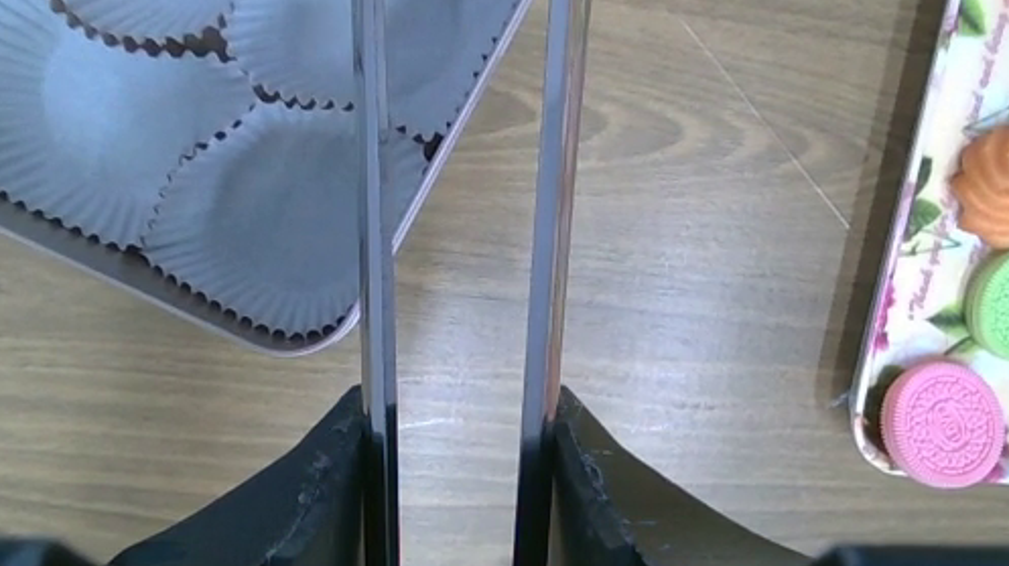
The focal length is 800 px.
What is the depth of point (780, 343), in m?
0.285
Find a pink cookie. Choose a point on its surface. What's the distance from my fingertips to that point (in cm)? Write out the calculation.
Where the fingertips would meet: at (459, 405), depth ≈ 14.9 cm
Pink cookie: at (943, 416), depth ≈ 28.0 cm
Forward = object depth − fingertip depth = 28.0 − 14.9 = 13.1 cm
Right of the fingertips ≈ 17.0 cm
Down from the fingertips ≈ 2.0 cm
Total distance = √(forward² + right² + down²) = √(13.1² + 17.0² + 2.0²) = 21.6 cm
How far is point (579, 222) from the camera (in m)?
0.267
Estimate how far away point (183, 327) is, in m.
0.266
